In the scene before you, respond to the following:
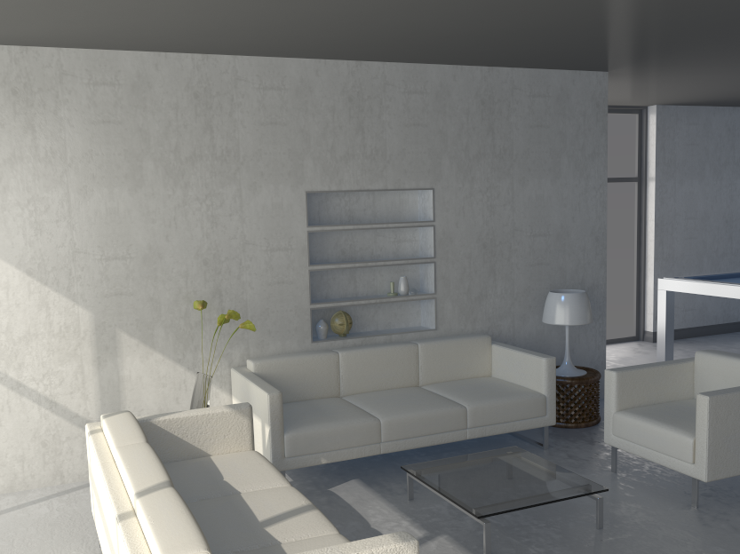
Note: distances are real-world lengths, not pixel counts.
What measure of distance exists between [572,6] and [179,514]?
2984 millimetres

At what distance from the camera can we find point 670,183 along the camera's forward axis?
27.7ft

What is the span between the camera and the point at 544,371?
4.92 m

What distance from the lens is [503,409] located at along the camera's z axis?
478cm

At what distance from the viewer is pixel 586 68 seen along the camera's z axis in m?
5.78

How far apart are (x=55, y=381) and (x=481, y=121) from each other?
327 cm

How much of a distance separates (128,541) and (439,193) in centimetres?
360

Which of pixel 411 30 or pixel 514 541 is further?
pixel 411 30

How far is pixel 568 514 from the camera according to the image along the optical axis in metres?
3.94

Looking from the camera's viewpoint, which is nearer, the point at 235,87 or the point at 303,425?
the point at 303,425

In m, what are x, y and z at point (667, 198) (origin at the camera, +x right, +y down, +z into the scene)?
(3.15, -0.83, 8.44)

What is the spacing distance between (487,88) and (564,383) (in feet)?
6.92

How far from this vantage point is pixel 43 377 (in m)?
4.48

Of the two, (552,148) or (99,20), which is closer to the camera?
(99,20)

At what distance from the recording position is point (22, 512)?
4.15 m

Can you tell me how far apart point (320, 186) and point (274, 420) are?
163cm

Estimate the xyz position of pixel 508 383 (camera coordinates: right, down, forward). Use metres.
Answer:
(0.91, 0.70, 5.20)

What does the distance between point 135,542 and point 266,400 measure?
1872mm

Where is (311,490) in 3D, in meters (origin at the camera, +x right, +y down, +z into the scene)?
(-0.33, 1.19, 4.36)

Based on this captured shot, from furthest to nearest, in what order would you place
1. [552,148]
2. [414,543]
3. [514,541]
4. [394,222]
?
[552,148], [394,222], [514,541], [414,543]

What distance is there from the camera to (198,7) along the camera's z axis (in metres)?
3.64

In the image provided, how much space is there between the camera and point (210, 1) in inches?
139

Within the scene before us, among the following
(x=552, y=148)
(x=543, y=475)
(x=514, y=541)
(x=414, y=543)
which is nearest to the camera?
(x=414, y=543)
